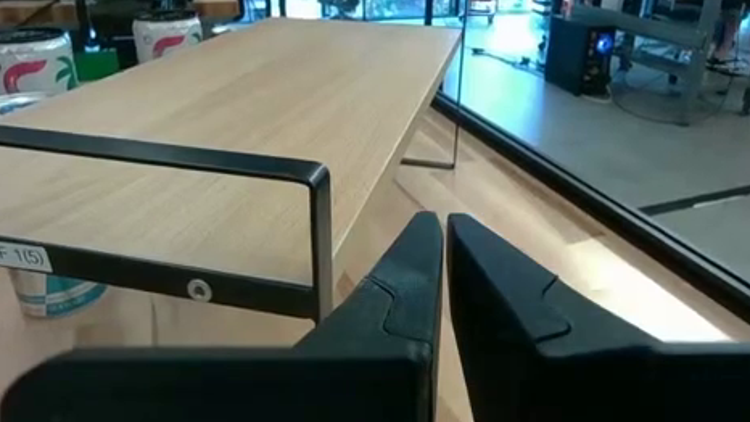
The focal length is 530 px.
- Where's the silver can seen at (55,297) relative to you, gripper frame, all three ways?
1: left: 0.225 meters, then down: 0.142 meters, then forward: 0.170 meters 2: right: 0.225 meters, then down: 0.142 meters, then forward: 0.170 meters 3: right: 0.225 meters, then up: 0.142 meters, then forward: 0.170 meters 4: left: 0.225 meters, then up: 0.142 meters, then forward: 0.170 meters
- 1
